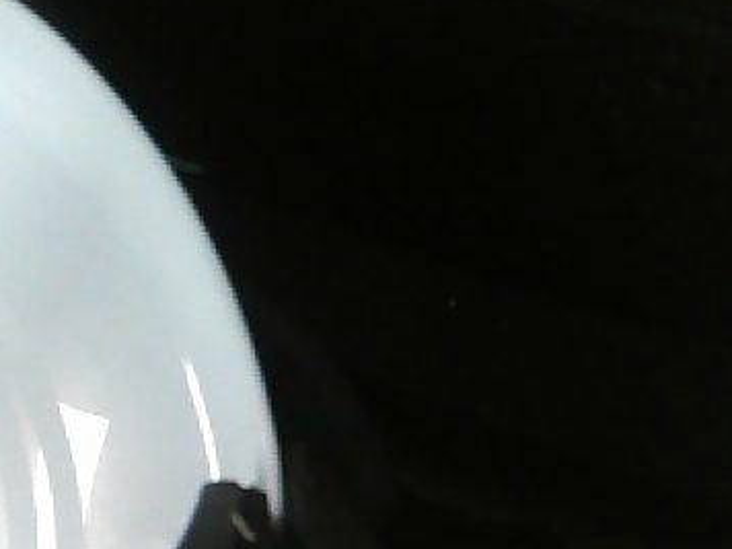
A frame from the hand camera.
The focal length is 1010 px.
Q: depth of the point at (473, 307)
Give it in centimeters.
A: 19.1 centimeters.
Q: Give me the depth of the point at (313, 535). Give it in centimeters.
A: 9.6 centimeters.
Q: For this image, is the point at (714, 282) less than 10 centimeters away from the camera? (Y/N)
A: N.
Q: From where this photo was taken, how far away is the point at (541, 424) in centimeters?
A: 18.4 centimeters.
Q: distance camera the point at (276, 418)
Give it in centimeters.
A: 19.0 centimeters.
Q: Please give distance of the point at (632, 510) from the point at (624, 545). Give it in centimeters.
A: 0.6 centimeters.
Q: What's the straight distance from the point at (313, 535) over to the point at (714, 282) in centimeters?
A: 11.4 centimeters.
